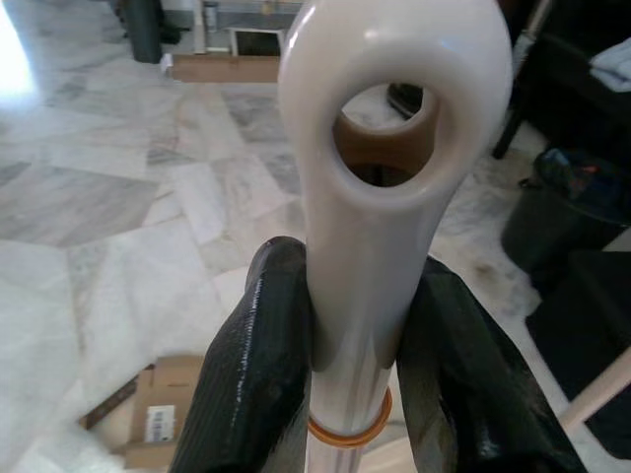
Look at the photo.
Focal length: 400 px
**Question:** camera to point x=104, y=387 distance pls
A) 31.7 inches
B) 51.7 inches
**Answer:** A

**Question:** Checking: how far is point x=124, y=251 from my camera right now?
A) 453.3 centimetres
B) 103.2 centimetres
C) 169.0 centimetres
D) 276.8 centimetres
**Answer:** B

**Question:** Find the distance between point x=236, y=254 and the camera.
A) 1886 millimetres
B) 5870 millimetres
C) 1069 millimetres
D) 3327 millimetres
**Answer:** C

